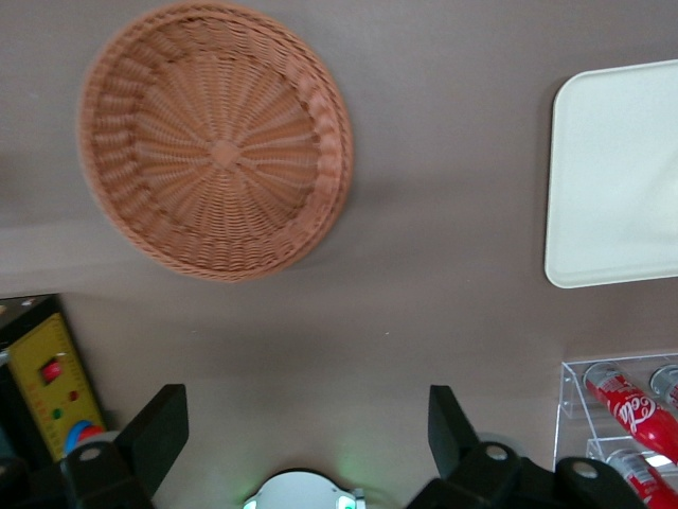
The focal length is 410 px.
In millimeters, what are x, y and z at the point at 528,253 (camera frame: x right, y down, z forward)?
(243, -8, 536)

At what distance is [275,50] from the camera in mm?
421

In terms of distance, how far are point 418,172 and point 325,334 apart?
0.837 ft

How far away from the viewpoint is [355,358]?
595mm

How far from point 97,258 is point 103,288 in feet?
0.148

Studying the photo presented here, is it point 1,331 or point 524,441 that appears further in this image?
point 524,441

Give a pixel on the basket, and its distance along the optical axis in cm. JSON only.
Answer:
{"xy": [218, 139], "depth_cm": 48.1}

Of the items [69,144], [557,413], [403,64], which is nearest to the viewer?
[403,64]

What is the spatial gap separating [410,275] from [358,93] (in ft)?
0.773

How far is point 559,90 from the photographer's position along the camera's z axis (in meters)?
0.463

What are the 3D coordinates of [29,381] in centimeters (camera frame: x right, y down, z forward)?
(-38.1, 14.8, 49.8)

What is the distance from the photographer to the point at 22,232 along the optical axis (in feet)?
1.743

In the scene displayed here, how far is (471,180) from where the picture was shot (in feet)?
1.648

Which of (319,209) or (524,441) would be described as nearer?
(319,209)

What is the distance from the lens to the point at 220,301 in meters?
0.564

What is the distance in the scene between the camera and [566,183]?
500 mm

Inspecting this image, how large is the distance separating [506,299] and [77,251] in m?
0.579

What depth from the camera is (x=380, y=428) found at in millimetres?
642
